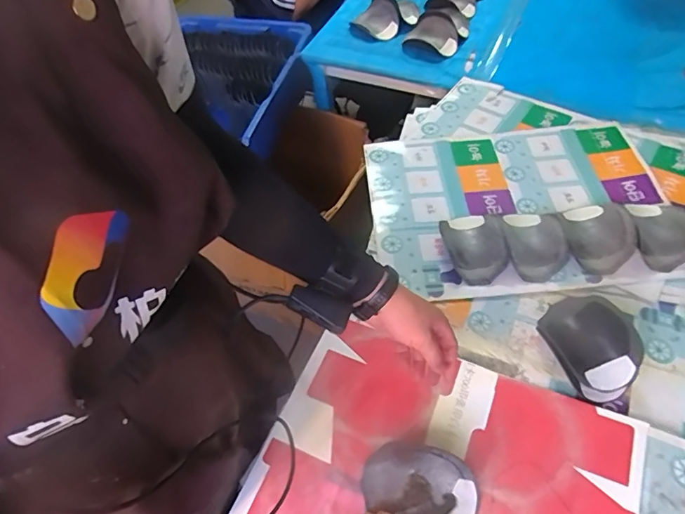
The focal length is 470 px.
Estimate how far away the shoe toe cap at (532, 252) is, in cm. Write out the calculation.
Edges: (535, 214), (535, 282)
True span: about 11.9 cm
Span in pixels = 282 - 214 = 68 px
Depth = focal length * true span / span in pixels = 470 * 11.9 / 68 = 82.2 cm
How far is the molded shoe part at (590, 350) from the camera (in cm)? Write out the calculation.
Edges: (558, 301), (621, 397)
True span: about 16.4 cm
Span in pixels = sqrt((621 - 558)^2 + (397 - 301)^2) = 115 px
Depth = focal length * true span / span in pixels = 470 * 16.4 / 115 = 67.0 cm
